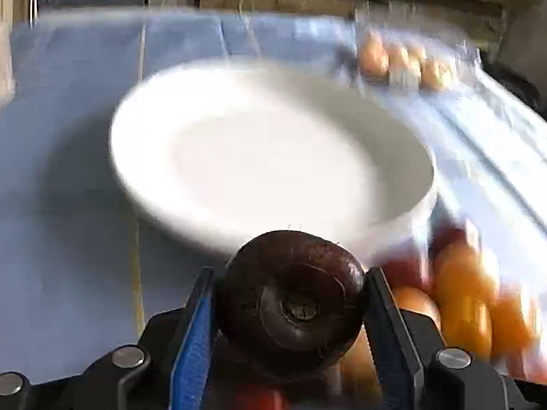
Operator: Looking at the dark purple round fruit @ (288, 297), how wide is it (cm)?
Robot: ~4.1 cm
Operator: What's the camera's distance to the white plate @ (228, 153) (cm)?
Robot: ~34.5 cm
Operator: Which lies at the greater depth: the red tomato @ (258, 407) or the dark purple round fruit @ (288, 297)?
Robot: the red tomato
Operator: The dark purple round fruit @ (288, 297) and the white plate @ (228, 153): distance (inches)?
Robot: ~9.7 in
